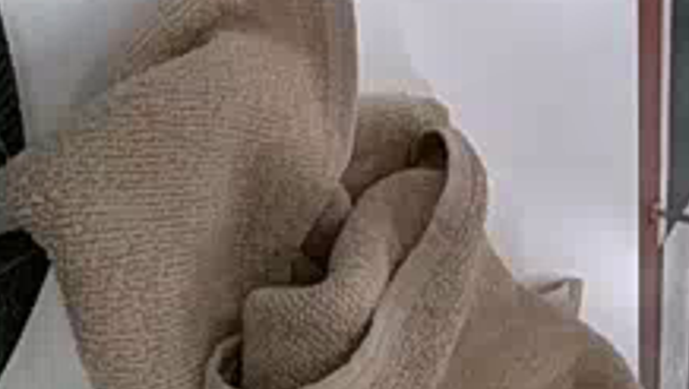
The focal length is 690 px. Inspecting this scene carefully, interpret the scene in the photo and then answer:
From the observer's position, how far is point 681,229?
3951 mm

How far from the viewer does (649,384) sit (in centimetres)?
415.7

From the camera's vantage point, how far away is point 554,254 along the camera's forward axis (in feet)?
1.604

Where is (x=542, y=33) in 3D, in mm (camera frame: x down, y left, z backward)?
(-94, -113, -407)

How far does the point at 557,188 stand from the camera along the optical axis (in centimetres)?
46.8

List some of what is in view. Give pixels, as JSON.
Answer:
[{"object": "towel", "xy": [188, 197]}]

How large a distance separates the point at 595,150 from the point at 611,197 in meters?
0.060

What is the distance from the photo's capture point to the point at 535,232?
45.9 cm

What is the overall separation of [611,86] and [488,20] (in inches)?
6.76

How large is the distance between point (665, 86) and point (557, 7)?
3.161 metres

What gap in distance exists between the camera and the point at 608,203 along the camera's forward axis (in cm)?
54.1

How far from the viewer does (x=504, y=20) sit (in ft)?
1.229

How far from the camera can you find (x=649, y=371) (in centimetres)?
410.1

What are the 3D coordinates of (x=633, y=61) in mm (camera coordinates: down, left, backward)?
(-96, -205, -511)
